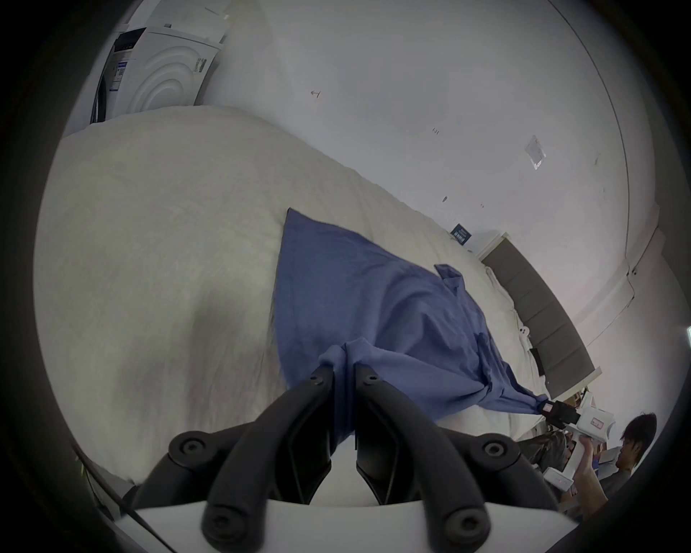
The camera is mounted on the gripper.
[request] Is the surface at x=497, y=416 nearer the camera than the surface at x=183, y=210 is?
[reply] No.
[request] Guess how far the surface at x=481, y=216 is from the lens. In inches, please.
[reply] Approximately 48.5 inches.
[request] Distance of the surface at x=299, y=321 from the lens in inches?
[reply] Roughly 8.2 inches.
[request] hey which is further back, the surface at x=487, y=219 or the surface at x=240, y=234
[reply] It would be the surface at x=487, y=219.
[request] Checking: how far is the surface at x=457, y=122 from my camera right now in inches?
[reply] Approximately 32.6 inches.
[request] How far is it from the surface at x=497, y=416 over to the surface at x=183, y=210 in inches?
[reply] My estimate is 26.7 inches.
